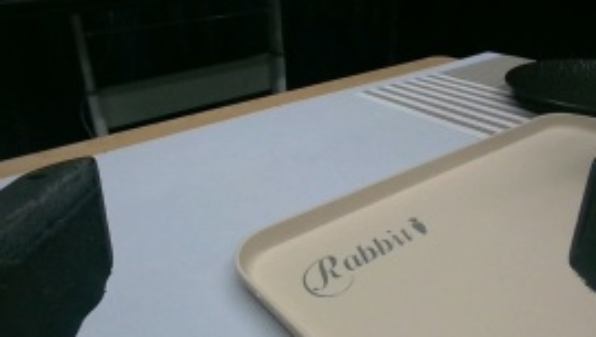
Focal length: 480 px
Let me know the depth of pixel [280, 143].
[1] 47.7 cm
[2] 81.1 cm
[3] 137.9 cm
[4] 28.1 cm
[1] 47.7 cm
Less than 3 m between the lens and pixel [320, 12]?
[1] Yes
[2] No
[1] Yes
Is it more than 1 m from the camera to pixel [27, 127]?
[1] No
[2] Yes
[2] Yes
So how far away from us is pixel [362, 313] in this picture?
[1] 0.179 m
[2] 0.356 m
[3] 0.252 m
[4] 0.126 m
[3] 0.252 m
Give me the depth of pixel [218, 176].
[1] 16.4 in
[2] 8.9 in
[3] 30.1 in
[1] 16.4 in
